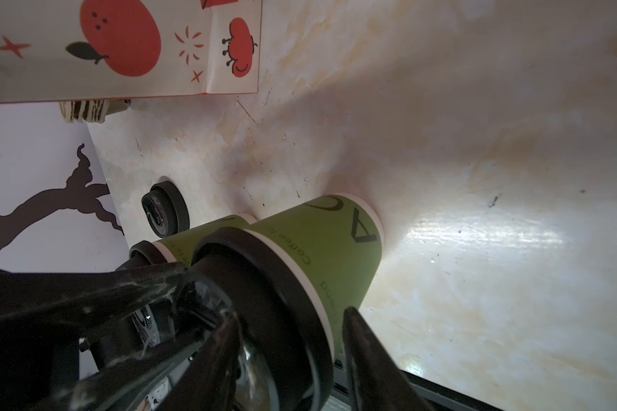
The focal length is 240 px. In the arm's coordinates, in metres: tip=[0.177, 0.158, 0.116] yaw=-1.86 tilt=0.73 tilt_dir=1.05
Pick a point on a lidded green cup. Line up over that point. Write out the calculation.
Lidded green cup: at (330, 246)
Where the gripper would land: (288, 321)
Error right in the picture ~ -0.005 m, after correcting for the viewing angle (in raw pixels, the point is right of the landing spot)
Error up in the picture ~ 0.011 m
Picture right, in the arm's axes = (cos(yaw), sin(yaw)) = (cos(-1.86), sin(-1.86)) = (-0.285, -0.958)
Picture up, in the arm's axes = (-sin(yaw), cos(yaw)) = (0.958, -0.285)
Move = error right * picture right + error up * picture up = -0.005 * (-0.285, -0.958) + 0.011 * (0.958, -0.285) = (0.012, 0.002) m
New position = tip + move = (0.177, 0.158) + (0.012, 0.002) = (0.189, 0.160) m
Distance to move = sqrt(0.012**2 + 0.002**2) = 0.012 m
Already lined up (within 0.02 m)? 0.012 < 0.02, so yes
